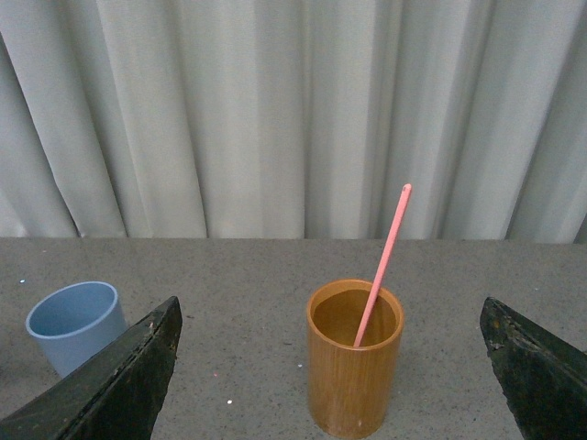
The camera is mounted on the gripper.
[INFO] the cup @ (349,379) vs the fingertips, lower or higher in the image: Lower
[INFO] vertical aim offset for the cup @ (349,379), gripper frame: Down 0.182 meters
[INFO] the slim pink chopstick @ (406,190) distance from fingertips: 0.201 meters
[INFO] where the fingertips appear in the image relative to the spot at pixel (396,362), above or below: Above
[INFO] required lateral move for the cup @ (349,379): Right
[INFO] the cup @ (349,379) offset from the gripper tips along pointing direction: 0.113 meters
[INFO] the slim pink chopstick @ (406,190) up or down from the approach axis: Down
